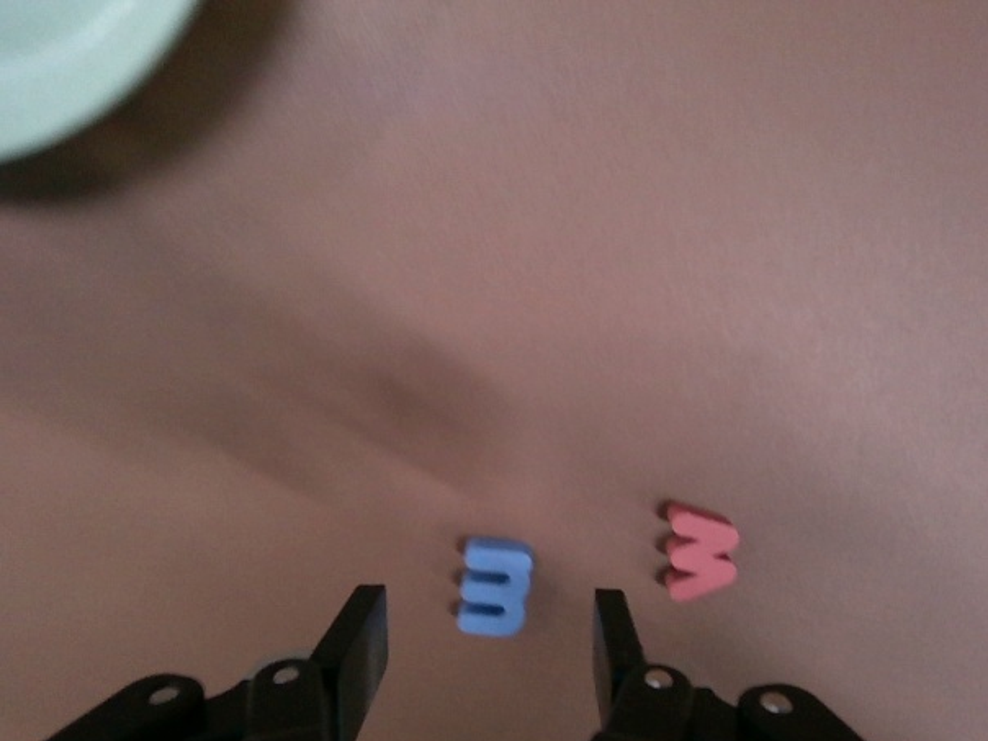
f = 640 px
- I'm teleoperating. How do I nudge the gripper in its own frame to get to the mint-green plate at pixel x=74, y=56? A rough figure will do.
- 12 cm to the left, 16 cm up and 2 cm forward
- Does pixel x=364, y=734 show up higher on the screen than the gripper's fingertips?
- no
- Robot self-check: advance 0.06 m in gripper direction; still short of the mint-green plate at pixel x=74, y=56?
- no
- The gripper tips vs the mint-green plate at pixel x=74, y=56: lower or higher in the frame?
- lower
